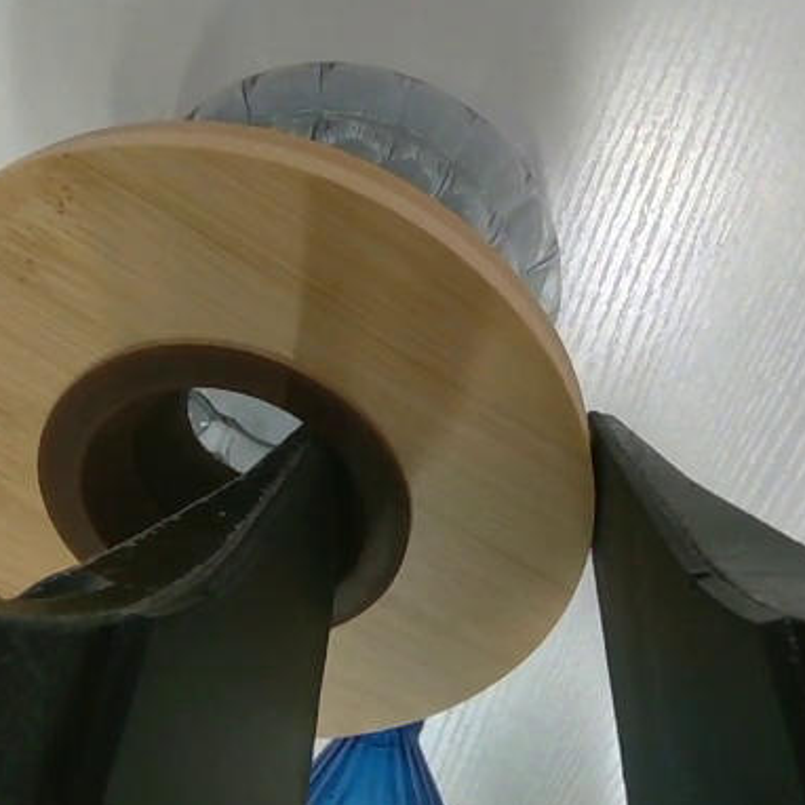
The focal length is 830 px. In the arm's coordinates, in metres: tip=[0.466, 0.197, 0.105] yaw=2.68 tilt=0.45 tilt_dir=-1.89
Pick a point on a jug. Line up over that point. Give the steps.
Jug: pixel (397, 140)
Going straight down, the gripper lands at: (464, 426)
Offset right in the picture ≈ -0.023 m
Offset up in the picture ≈ 0.033 m
Picture right, in the arm's axes = (cos(yaw), sin(yaw)) = (cos(2.68), sin(2.68)) = (-0.895, 0.445)
Picture up, in the arm's axes = (-sin(yaw), cos(yaw)) = (-0.445, -0.895)
Move = offset right · picture right + offset up · picture up = -0.023 · (-0.895, 0.445) + 0.033 · (-0.445, -0.895) = (0.006, -0.040) m
New position = tip + move = (0.466, 0.197) + (0.006, -0.040) = (0.472, 0.157) m
Length of the move = √(0.006² + (-0.040)²) = 0.040 m
Lined up before moving (within 0.02 m)? 0.040 ≥ 0.02, so no
